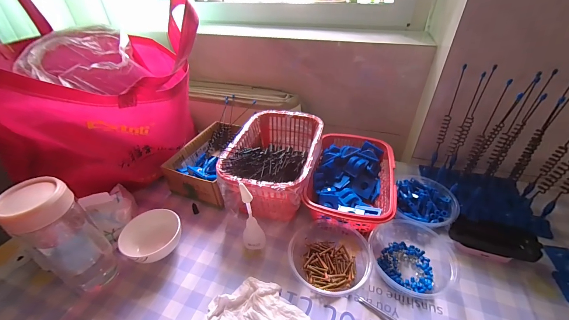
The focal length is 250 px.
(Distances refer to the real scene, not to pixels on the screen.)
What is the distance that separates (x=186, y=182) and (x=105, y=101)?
0.191 meters

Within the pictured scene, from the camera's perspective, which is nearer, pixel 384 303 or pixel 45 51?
pixel 384 303

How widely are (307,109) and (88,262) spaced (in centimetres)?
59.0

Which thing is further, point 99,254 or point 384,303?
point 99,254

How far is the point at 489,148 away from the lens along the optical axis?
449mm

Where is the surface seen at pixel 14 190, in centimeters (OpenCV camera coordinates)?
(-30.7, 3.5, 29.0)

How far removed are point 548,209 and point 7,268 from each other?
87.7 centimetres

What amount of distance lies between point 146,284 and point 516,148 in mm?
634

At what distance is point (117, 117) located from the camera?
0.375m

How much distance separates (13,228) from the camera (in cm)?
26.1

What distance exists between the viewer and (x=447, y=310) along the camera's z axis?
0.338 metres

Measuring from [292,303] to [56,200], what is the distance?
1.028 ft

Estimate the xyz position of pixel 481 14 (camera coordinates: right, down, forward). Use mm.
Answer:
(302, -223, 390)

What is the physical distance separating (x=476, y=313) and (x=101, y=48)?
28.40 inches

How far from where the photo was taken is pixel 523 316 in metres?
0.329

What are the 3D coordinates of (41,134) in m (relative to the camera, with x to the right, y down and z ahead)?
(-0.343, -0.036, 0.358)

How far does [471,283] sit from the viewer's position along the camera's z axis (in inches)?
14.40

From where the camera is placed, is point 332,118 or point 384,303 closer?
point 384,303

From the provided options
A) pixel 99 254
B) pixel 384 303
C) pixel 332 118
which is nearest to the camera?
pixel 384 303

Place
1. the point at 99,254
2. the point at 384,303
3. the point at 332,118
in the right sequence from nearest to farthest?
the point at 384,303, the point at 99,254, the point at 332,118

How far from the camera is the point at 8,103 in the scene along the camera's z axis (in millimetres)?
299

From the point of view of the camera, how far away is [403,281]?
1.186 ft

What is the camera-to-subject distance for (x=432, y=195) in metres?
0.451
